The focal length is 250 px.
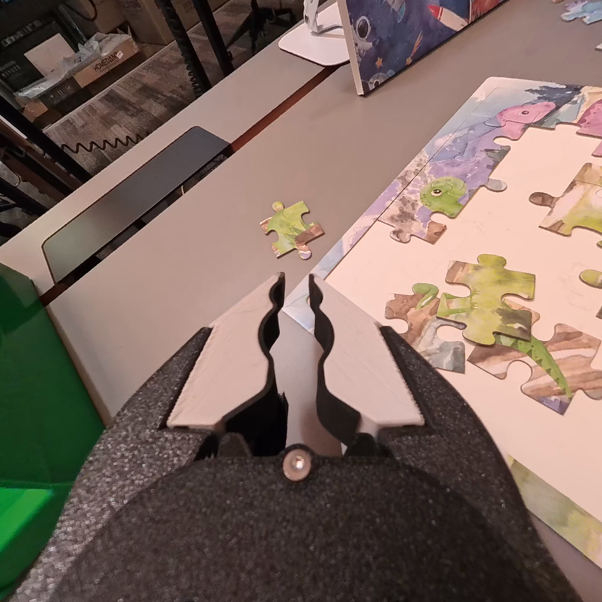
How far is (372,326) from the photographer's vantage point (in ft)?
0.311

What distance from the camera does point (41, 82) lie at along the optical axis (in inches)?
101.00

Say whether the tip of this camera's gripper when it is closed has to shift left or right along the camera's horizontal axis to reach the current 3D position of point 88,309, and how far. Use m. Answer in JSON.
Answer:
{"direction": "left", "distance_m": 0.207}

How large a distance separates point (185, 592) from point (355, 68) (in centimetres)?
37.6

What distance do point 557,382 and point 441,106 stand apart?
25.7cm

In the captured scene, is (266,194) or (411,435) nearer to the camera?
(411,435)

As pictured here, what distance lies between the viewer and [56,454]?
136mm

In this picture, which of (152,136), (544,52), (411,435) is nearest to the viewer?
(411,435)

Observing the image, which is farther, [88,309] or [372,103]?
[372,103]

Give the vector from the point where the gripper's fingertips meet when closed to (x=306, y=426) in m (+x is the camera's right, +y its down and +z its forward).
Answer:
(0.003, 0.090, 0.000)

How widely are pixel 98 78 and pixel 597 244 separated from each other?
406.4cm

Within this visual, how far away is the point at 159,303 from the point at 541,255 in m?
0.289

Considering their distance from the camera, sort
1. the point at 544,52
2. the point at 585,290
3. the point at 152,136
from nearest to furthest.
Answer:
the point at 585,290, the point at 544,52, the point at 152,136

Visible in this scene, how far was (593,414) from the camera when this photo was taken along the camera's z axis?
122 mm

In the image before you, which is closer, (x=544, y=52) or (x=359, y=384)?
(x=359, y=384)

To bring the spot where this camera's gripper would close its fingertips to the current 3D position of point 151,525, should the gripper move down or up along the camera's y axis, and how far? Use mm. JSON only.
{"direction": "down", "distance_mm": 53}

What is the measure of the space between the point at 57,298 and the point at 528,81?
1.651ft

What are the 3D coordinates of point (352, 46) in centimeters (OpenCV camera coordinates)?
(5.2, -25.5, 25.3)

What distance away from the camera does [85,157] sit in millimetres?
2065

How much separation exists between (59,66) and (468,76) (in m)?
4.264

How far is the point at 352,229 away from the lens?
20.7 cm

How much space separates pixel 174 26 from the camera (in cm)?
127.1

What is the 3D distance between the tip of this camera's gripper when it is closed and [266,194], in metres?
0.143

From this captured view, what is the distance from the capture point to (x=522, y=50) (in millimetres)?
249

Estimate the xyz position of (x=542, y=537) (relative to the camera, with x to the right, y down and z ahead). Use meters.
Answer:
(0.105, 0.102, 0.109)

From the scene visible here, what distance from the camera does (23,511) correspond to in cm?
12.0

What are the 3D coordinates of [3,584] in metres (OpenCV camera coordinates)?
(-0.151, 0.144, 0.128)
